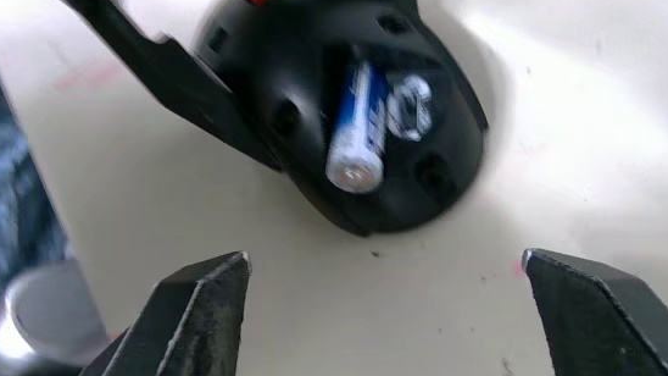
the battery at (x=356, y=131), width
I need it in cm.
1.4cm
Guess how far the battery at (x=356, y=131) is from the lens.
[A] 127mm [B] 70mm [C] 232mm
A
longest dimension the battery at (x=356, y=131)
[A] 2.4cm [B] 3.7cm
B
